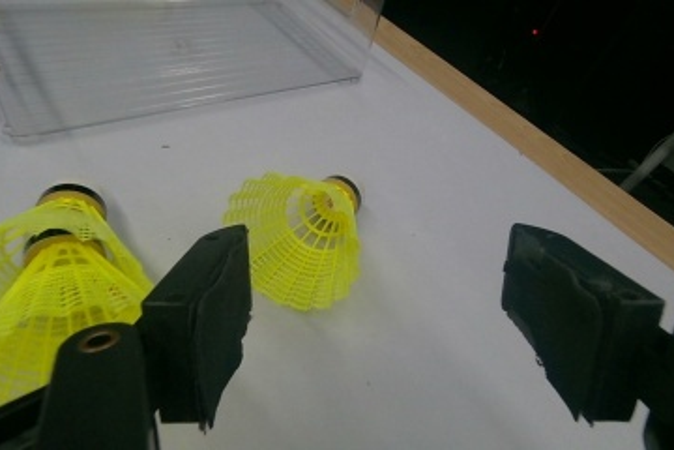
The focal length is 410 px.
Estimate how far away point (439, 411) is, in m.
0.18
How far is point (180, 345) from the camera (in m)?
0.07
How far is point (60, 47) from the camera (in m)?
0.28
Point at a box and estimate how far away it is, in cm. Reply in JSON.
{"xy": [81, 62], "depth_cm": 27.3}
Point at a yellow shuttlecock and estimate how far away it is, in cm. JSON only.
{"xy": [294, 210], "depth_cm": 21.5}
